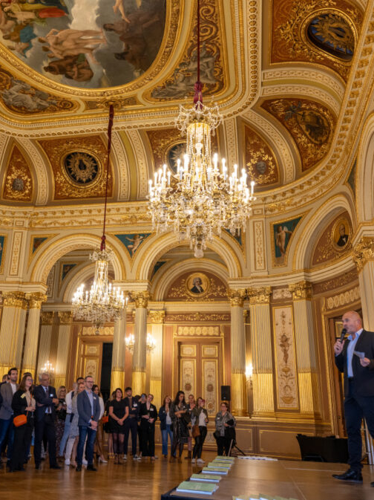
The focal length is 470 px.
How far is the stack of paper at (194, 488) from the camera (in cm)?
335.9
